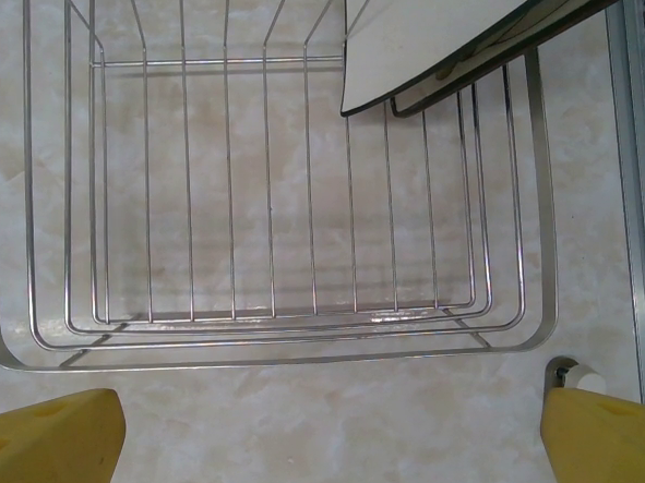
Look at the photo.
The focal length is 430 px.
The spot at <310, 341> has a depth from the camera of 13.1 inches.
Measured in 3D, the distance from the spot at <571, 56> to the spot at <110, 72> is 15.1 inches.
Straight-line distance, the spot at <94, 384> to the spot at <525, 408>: 13.4 inches.
